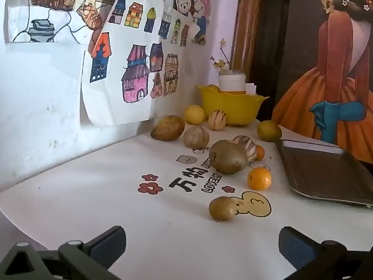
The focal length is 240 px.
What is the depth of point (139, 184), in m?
0.31
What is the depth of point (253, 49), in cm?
74.6
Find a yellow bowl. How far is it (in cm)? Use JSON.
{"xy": [232, 105], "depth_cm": 64.7}
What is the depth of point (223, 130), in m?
0.64
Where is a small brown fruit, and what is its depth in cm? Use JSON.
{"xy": [221, 208], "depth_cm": 24.9}
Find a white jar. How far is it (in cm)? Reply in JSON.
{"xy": [232, 81], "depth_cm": 65.9}
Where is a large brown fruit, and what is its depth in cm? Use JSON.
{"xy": [228, 157], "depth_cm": 35.4}
